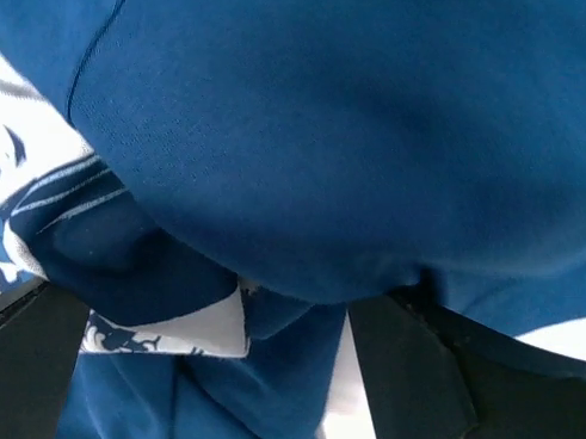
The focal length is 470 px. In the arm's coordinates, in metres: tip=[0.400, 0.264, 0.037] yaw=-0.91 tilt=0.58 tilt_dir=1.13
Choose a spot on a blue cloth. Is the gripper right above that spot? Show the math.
Blue cloth: at (329, 111)
Where the gripper would land: (219, 269)
Error right in the image ≈ 0.033 m
Error up in the image ≈ 0.055 m
Image right, in the arm's axes = (cos(yaw), sin(yaw)) = (cos(-0.91), sin(-0.91)) = (0.614, -0.790)
Image up, in the arm's axes = (-sin(yaw), cos(yaw)) = (0.790, 0.614)
Move = error right × image right + error up × image up = 0.033 × (0.614, -0.790) + 0.055 × (0.790, 0.614) = (0.064, 0.008) m
Target = tip + move = (0.400, 0.264) + (0.064, 0.008) = (0.464, 0.272) m
Length of the move = √(0.064² + 0.008²) = 0.064 m
Lined up (within 0.02 m)? 0.064 ≥ 0.02, so no
